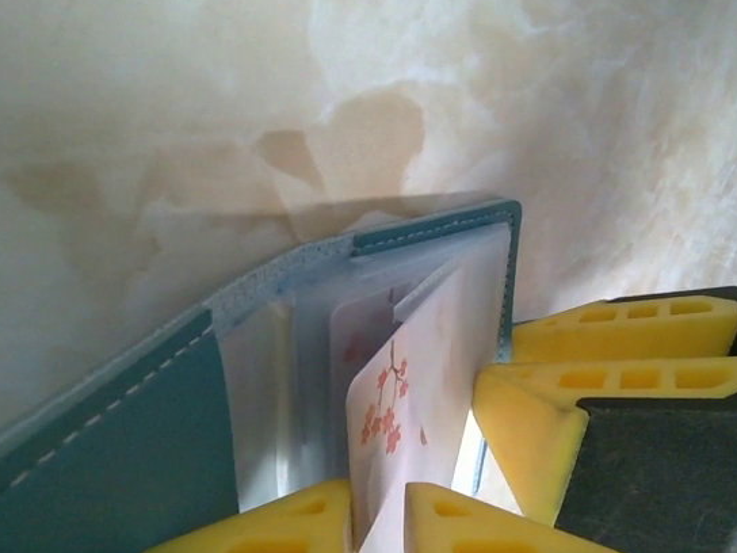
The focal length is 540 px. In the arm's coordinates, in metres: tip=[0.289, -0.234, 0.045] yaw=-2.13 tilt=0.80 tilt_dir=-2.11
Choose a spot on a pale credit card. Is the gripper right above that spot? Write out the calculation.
Pale credit card: pixel (407, 376)
Going straight down, the gripper lands at: (367, 495)
Gap right in the picture ≈ 0.015 m
Gap up in the picture ≈ 0.017 m
Picture right, in the arm's axes = (cos(yaw), sin(yaw)) = (cos(-2.13), sin(-2.13)) = (-0.531, -0.848)
Picture up, in the arm's axes = (-sin(yaw), cos(yaw)) = (0.848, -0.531)
Move = gap right · picture right + gap up · picture up = 0.015 · (-0.531, -0.848) + 0.017 · (0.848, -0.531) = (0.006, -0.022) m
Goal = tip + move = (0.289, -0.234) + (0.006, -0.022) = (0.295, -0.256) m
Length of the move = √(0.006² + (-0.022)²) = 0.023 m
Lined up (within 0.02 m)? 0.023 ≥ 0.02, so no
